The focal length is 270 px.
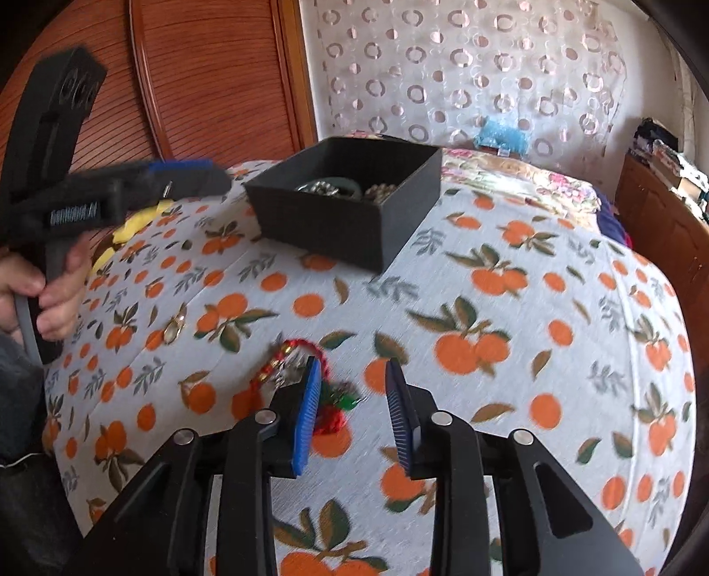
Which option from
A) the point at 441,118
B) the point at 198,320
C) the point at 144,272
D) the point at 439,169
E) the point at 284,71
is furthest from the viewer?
the point at 441,118

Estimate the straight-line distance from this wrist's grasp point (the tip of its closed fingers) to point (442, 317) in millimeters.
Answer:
66

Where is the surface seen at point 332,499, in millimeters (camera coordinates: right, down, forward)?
(-9, 91, 100)

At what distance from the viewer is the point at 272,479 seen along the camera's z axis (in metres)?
0.11

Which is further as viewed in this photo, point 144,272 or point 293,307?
point 144,272

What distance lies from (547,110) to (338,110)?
62.80 inches

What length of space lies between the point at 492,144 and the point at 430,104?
52.4cm

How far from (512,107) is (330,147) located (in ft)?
6.13

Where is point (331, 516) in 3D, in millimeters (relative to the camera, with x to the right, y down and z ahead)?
(-10, 97, 94)

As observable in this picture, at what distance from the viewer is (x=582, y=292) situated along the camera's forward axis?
155 mm

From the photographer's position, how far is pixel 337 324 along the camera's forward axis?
0.544ft

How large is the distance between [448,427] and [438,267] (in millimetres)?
135

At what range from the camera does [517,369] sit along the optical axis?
0.425ft

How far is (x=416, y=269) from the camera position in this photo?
0.19m

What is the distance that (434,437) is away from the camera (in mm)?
73

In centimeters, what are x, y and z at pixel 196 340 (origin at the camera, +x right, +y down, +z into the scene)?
(-11.0, 2.9, 16.9)

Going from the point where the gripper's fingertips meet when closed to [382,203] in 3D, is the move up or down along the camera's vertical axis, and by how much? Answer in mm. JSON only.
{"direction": "up", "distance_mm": 91}

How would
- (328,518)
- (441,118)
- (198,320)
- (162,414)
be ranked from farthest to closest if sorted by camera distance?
(441,118) → (198,320) → (162,414) → (328,518)

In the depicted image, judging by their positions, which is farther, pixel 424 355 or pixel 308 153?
pixel 308 153

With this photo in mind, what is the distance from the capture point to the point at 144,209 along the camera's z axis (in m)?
0.10

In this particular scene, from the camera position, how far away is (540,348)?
134mm

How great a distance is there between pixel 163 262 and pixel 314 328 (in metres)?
0.21

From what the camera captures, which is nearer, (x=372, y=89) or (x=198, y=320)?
(x=198, y=320)

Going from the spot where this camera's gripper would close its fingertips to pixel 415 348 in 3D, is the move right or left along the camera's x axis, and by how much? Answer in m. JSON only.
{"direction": "right", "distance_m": 0.034}

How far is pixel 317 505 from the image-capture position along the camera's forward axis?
9.8 centimetres

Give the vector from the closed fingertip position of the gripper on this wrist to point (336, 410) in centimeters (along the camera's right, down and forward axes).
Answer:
(-0.9, 1.7, -0.5)

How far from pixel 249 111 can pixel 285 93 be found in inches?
9.76
